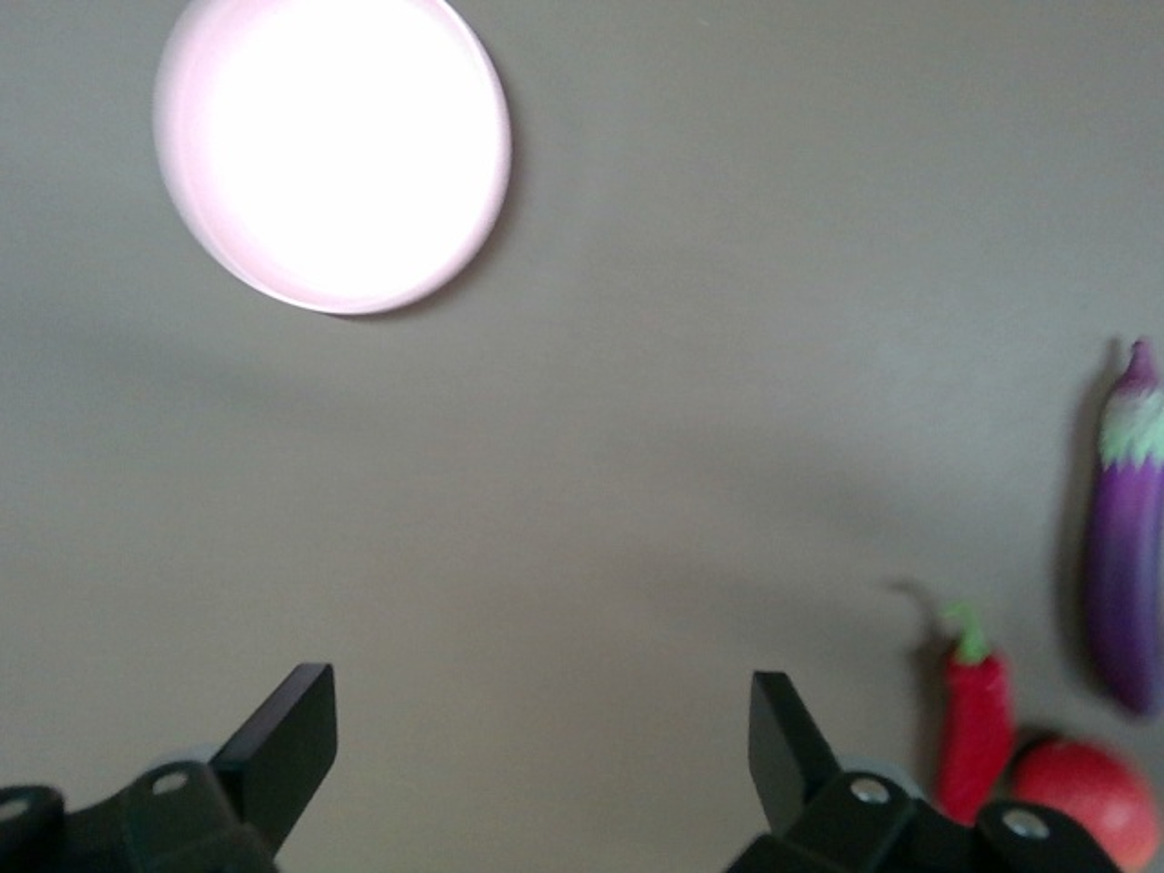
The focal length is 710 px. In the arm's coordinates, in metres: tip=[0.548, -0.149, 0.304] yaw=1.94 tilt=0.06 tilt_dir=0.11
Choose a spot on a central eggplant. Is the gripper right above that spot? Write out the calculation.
Central eggplant: pixel (1126, 548)
Spot straight below the gripper: (579, 473)
Error right in the image ≈ 0.343 m
Error up in the image ≈ -0.050 m
Image right, in the arm's axes = (cos(yaw), sin(yaw)) = (cos(1.94), sin(1.94)) = (-0.361, 0.933)
Image up, in the arm's axes = (-sin(yaw), cos(yaw)) = (-0.933, -0.361)
Move = error right * image right + error up * image up = 0.343 * (-0.361, 0.933) + (-0.050) * (-0.933, -0.361) = (-0.077, 0.338) m
Goal = tip + move = (0.548, -0.149) + (-0.077, 0.338) = (0.471, 0.189) m
Length of the move = sqrt((-0.077)^2 + 0.338^2) = 0.347 m
Lined up (within 0.02 m)? 0.347 >= 0.02, so no
